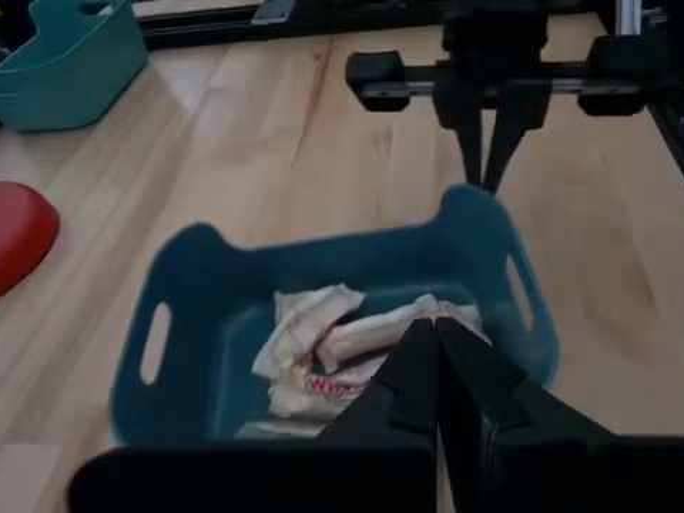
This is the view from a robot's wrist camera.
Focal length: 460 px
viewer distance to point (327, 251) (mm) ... 306
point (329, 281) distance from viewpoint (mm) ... 318
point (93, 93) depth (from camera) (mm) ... 553
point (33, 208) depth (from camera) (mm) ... 428
